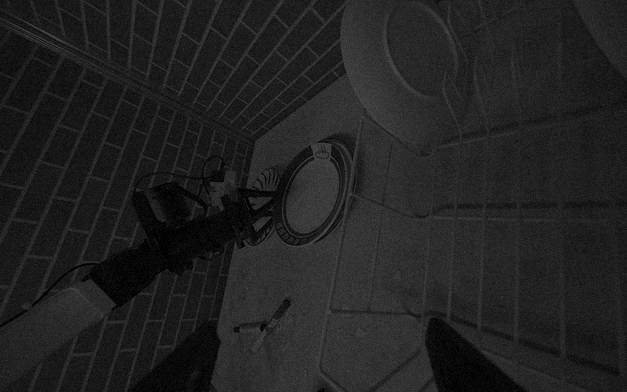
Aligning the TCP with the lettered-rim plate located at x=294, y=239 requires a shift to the left.
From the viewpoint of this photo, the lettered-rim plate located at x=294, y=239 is 42.5 centimeters away.
